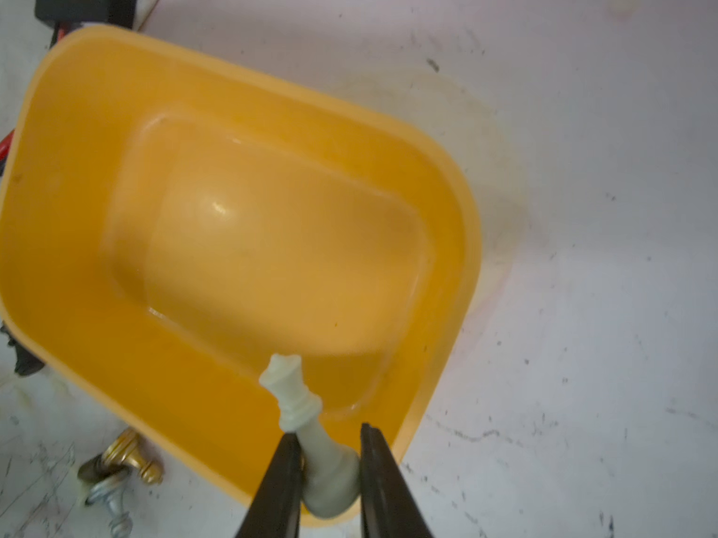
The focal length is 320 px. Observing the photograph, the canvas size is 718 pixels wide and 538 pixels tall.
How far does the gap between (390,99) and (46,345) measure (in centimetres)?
23.1

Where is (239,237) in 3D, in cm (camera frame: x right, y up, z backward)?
(-7.8, 1.9, -19.8)

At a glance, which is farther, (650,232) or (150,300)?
(150,300)

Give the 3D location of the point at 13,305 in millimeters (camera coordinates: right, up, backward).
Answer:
(-198, -19, -160)

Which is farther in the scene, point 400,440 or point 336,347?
point 336,347

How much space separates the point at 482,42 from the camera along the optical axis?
17.9 cm

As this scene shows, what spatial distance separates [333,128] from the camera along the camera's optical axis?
139 millimetres

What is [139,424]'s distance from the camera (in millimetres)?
142

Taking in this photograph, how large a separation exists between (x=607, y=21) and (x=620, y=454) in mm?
200

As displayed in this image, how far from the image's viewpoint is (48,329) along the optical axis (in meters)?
0.165

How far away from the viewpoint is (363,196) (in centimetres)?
18.5

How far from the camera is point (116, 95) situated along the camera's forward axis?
0.585 feet

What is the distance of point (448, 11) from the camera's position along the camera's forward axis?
181 millimetres

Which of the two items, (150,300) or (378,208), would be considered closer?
(378,208)

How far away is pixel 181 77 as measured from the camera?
0.154m

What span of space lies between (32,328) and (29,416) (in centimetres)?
14.5

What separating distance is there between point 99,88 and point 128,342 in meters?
0.144
